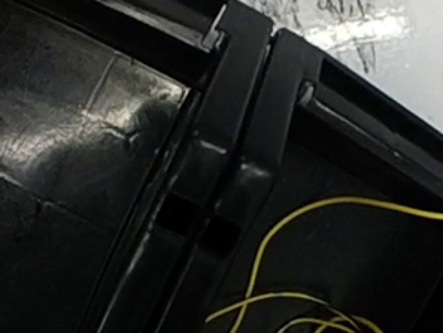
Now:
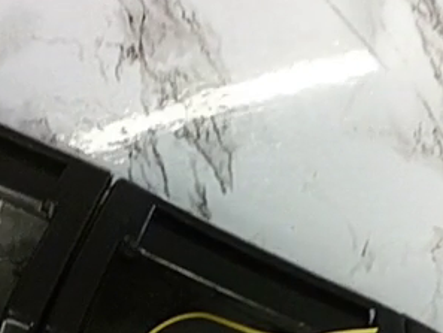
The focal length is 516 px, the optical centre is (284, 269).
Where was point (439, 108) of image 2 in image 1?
out of view
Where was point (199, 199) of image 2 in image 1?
hidden
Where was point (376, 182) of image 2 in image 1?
out of view
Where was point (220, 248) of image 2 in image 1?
[388, 114]
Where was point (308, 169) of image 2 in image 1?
out of view
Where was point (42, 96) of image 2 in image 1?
out of view
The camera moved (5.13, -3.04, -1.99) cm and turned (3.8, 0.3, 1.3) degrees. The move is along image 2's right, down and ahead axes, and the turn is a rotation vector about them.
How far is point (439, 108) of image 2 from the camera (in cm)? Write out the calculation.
Same point in image 1: out of view, so can't triangulate
Estimated depth ≈ 21.7 cm
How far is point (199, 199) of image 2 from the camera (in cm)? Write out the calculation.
Same point in image 1: hidden, so can't triangulate
Estimated depth ≈ 20.0 cm
